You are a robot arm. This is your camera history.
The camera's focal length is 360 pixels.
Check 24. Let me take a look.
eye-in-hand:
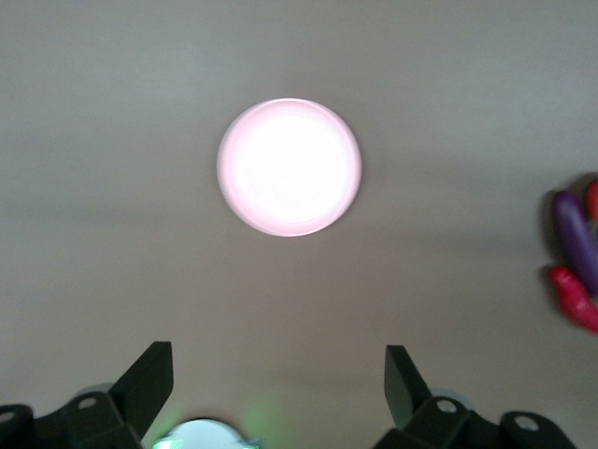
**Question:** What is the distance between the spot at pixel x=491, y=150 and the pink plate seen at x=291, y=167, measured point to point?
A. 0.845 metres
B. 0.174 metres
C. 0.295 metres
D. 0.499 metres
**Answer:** C

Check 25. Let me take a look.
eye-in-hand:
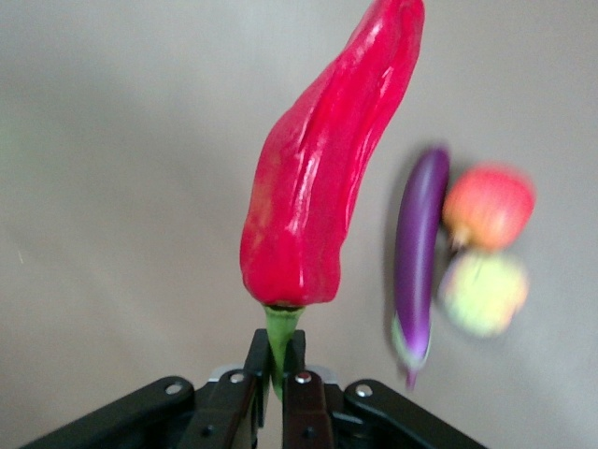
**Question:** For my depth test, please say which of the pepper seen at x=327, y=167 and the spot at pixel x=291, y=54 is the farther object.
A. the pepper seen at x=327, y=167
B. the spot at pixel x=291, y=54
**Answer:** B

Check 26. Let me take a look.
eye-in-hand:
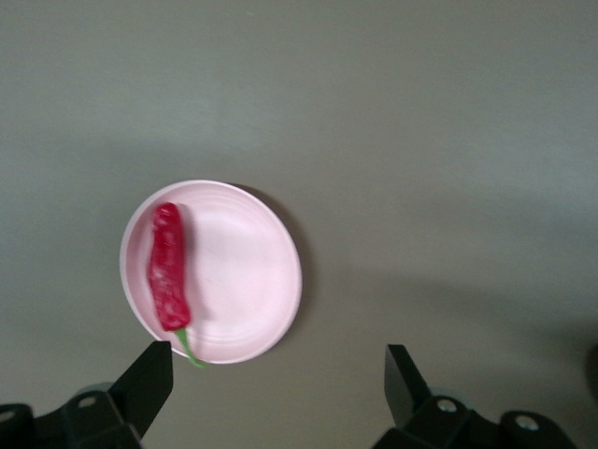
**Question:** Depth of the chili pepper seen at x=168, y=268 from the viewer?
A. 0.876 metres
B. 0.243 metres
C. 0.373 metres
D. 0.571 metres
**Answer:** C

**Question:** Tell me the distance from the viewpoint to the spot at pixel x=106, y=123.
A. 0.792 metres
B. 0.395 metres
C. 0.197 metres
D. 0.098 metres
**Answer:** B

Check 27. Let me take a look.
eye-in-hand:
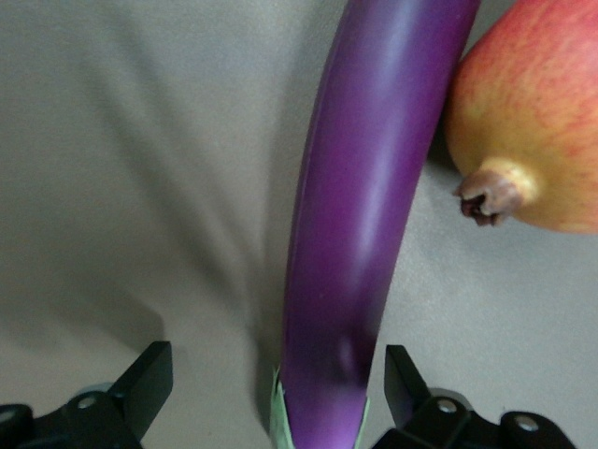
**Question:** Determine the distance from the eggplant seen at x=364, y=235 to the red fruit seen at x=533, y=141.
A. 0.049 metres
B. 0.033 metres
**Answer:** A

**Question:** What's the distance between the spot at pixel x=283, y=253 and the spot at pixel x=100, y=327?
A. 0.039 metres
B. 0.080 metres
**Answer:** B

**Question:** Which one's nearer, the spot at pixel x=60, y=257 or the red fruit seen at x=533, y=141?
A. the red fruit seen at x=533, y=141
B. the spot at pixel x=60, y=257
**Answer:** A

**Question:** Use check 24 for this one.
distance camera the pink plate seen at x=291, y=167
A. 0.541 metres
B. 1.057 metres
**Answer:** A

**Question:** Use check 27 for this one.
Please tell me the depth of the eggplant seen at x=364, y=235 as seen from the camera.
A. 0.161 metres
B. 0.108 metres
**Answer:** B

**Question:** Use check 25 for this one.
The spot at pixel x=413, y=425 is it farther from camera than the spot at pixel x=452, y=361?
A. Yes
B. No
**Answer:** B

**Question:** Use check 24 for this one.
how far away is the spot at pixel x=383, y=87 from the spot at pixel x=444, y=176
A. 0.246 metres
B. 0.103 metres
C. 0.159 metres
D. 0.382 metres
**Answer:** C

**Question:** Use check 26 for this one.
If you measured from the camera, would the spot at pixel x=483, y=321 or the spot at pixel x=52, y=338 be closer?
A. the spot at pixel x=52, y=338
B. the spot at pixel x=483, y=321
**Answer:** B

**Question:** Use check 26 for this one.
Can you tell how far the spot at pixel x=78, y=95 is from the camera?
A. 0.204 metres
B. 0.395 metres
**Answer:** B

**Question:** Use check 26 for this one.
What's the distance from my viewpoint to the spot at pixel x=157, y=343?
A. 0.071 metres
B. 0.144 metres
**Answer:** B

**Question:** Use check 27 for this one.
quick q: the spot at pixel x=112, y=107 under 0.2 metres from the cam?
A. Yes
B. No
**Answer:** A

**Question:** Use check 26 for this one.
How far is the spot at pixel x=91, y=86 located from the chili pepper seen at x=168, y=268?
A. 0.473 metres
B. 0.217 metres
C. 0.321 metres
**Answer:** B

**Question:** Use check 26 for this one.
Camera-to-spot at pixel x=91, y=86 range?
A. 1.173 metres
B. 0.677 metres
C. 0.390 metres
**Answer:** C

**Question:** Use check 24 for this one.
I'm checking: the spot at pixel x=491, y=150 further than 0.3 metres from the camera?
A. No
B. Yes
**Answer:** B

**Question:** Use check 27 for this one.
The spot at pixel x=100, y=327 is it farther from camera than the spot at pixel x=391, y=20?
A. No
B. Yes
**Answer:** B

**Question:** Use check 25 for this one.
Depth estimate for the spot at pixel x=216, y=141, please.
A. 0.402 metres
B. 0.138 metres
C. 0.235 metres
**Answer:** A

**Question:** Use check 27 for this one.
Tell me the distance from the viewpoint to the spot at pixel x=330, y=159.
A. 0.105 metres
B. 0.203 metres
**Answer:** A

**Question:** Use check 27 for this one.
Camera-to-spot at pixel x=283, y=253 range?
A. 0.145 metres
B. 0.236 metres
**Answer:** A

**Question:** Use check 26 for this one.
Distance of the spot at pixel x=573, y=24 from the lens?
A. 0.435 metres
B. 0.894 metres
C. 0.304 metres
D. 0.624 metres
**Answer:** C

